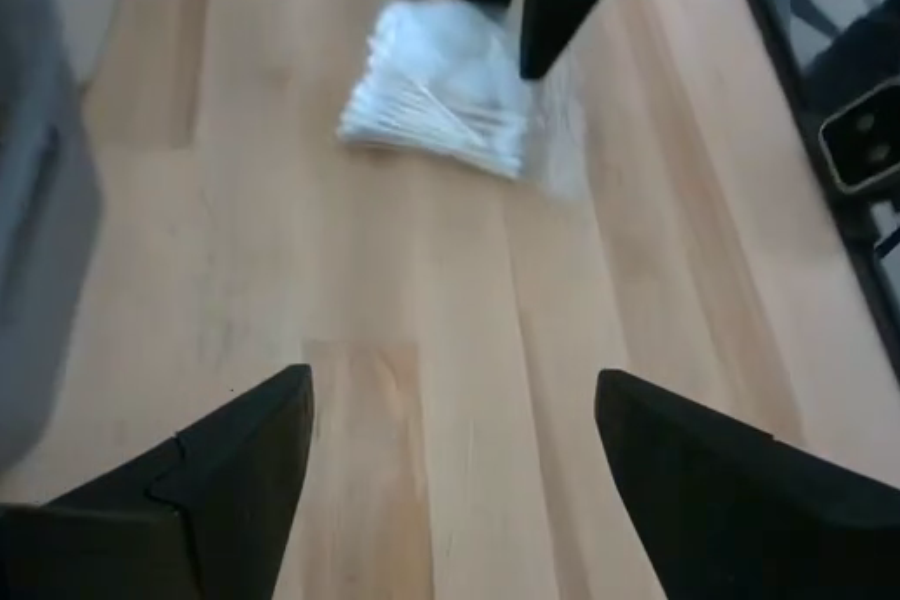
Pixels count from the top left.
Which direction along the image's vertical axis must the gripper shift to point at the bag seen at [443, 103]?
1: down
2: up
2
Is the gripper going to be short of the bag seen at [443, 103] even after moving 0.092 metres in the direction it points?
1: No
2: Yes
2
